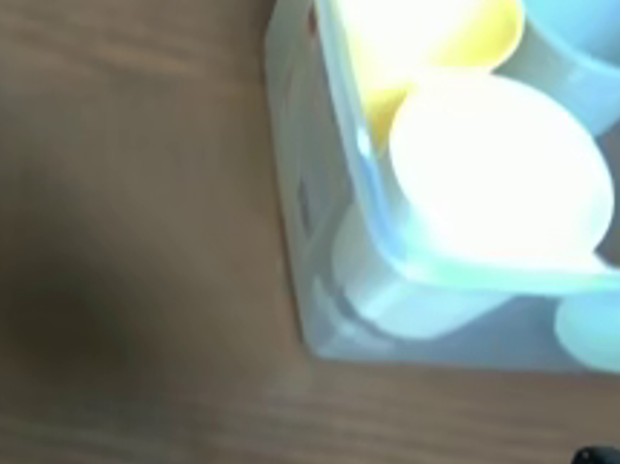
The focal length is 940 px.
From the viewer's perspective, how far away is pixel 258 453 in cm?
35.4

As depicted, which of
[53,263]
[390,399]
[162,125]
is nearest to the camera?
[53,263]

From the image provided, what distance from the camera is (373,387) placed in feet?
1.262

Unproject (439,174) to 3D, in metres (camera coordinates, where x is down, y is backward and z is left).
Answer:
(-0.019, -0.327, -0.040)

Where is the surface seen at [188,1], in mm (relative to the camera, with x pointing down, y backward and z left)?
(-111, -449, 58)

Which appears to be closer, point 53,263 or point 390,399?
point 53,263

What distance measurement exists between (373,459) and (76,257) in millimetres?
135

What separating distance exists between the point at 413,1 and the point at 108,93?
0.133 meters

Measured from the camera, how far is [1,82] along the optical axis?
0.390m

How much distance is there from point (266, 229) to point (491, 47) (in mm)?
113

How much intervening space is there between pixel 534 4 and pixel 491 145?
0.351 ft

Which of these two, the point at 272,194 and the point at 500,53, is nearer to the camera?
the point at 500,53

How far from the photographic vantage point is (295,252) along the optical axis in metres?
0.382

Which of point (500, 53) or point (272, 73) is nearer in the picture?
point (500, 53)

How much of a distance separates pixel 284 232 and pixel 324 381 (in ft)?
0.215

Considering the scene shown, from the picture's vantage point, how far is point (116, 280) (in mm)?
365

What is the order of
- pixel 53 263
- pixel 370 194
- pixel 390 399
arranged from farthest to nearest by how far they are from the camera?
pixel 390 399 > pixel 53 263 > pixel 370 194

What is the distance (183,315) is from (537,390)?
0.481 feet

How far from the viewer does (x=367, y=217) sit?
0.993 ft

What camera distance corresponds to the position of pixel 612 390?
0.423 m

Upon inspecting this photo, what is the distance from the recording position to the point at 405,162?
32.4cm

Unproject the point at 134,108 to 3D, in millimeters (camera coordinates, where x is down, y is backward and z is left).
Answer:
(-55, -409, 77)

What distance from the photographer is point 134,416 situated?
0.343 m
